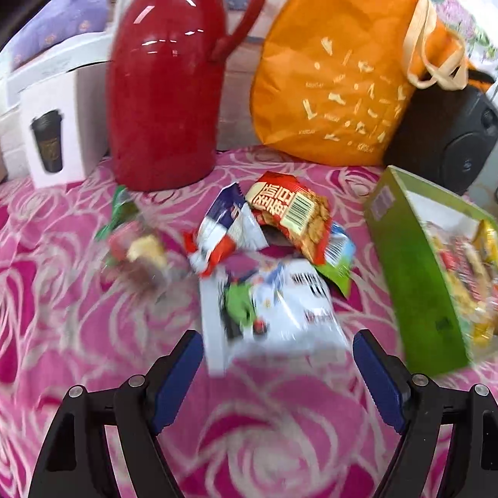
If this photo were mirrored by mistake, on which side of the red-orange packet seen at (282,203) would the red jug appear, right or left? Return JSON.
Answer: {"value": "right"}
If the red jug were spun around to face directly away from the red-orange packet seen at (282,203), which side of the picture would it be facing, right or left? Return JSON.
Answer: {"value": "left"}
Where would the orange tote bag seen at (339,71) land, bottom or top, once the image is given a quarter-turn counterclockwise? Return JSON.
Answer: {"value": "top"}
